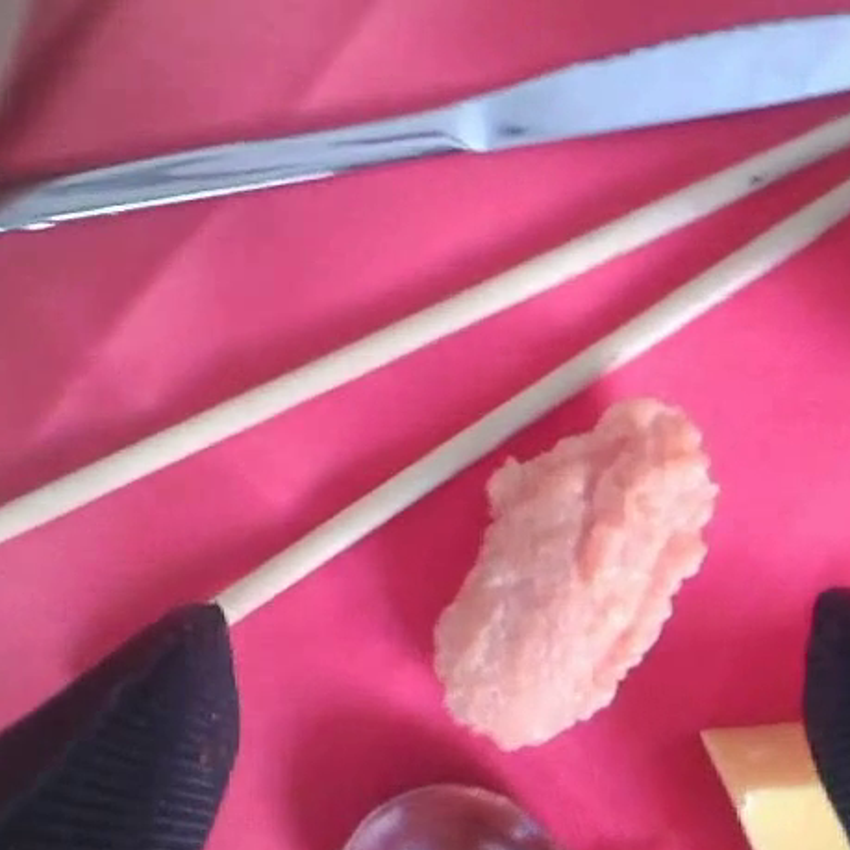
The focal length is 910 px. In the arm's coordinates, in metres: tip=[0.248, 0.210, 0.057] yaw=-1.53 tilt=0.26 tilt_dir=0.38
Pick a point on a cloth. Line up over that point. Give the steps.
Cloth: pixel (73, 337)
Where the gripper would land: (534, 560)
Error right in the image ≈ -0.098 m
Error up in the image ≈ 0.037 m
Image right, in the arm's axes = (cos(yaw), sin(yaw)) = (cos(-1.53), sin(-1.53)) = (0.041, -0.999)
Image up, in the arm's axes = (-sin(yaw), cos(yaw)) = (0.999, 0.041)
Move = error right × image right + error up × image up = -0.098 × (0.041, -0.999) + 0.037 × (0.999, 0.041) = (0.033, 0.099) m
Target = tip + move = (0.248, 0.210) + (0.033, 0.099) = (0.281, 0.309) m
Distance to move = √(0.033² + 0.099²) = 0.104 m
Lined up before the move (within 0.02 m)? 0.104 ≥ 0.02, so no
